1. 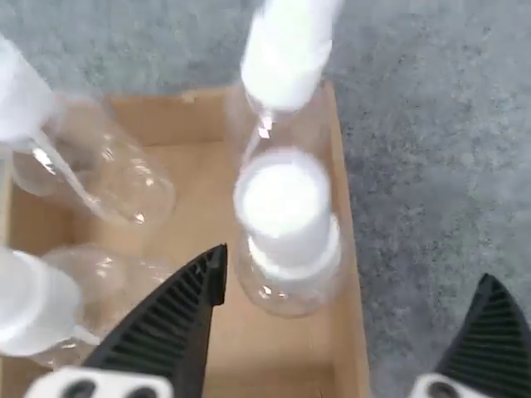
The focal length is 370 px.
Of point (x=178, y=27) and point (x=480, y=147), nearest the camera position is point (x=480, y=147).
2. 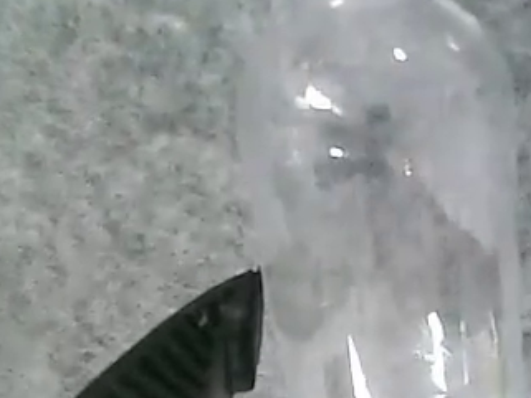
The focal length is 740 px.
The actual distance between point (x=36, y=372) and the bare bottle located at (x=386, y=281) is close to 8.1 cm.
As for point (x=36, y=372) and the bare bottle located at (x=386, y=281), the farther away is point (x=36, y=372).
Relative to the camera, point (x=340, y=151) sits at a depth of 12.6 cm.
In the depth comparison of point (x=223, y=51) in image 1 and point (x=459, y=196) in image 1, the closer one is point (x=459, y=196) in image 1.
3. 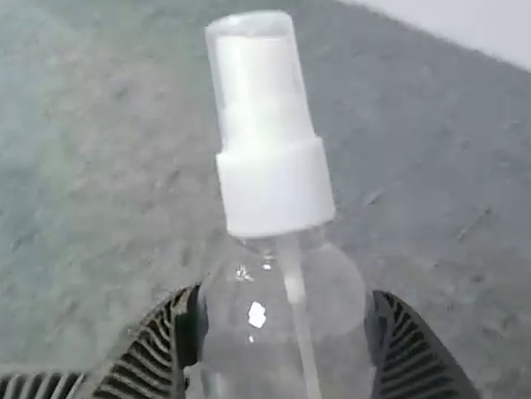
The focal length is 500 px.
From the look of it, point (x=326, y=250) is 12.6 cm from the camera.
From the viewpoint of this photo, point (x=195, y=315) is 12.3 cm away.
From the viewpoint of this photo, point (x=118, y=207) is 33.5 cm away.
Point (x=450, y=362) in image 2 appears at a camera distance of 14.0 cm.
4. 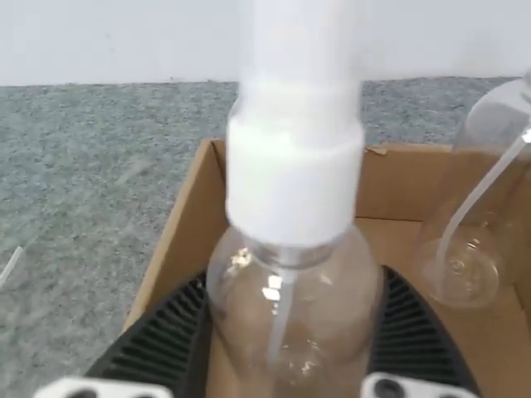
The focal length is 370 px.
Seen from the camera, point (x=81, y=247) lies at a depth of 21.2 cm.
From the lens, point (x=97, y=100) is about 30.7 cm away.
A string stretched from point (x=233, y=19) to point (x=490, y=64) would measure 19.5 cm.
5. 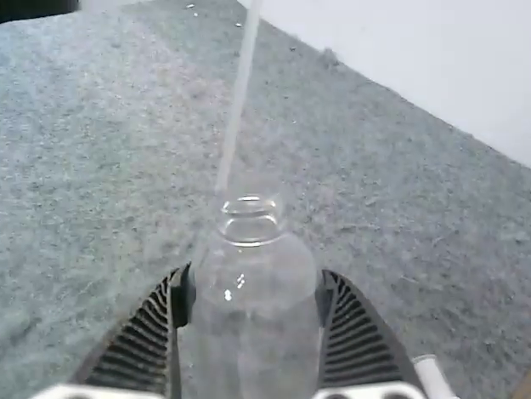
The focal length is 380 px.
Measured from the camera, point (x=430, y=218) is 30.5 cm away.
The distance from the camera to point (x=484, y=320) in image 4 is 16.7 cm.
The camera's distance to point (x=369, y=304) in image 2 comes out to 13.6 cm.
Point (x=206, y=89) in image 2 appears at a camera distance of 13.7 cm.
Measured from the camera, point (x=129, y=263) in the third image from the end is 31.1 cm away.
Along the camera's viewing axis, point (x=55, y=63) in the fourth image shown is 31.4 cm out.
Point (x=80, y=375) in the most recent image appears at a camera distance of 7.8 cm.
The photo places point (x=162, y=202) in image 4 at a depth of 23.2 cm.
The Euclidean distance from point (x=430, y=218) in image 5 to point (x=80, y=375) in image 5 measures 28.4 cm.
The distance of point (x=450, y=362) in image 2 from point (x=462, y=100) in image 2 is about 5.1 cm.
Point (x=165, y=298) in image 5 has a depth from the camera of 11.1 cm.
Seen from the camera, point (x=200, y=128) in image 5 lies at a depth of 34.3 cm.
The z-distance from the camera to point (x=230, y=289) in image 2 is 12.5 cm.
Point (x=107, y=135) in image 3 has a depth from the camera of 37.4 cm.
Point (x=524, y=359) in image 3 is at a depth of 25.6 cm.
